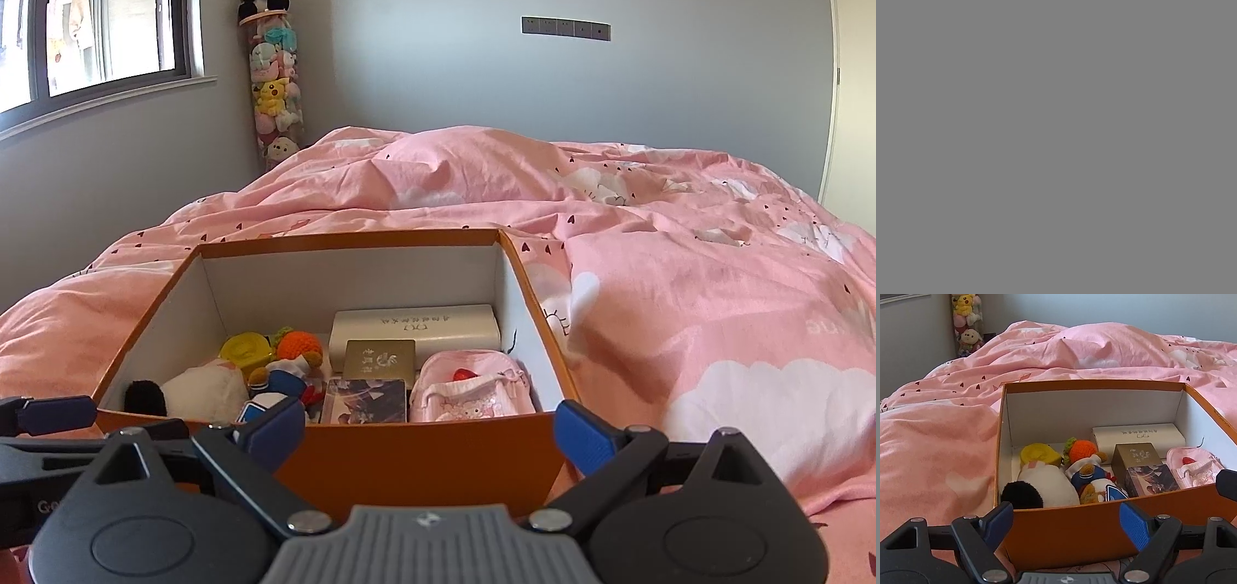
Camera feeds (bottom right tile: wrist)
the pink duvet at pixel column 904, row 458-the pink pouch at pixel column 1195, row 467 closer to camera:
pink duvet
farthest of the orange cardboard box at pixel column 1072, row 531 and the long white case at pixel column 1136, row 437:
long white case
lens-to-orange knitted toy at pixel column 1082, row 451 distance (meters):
0.324
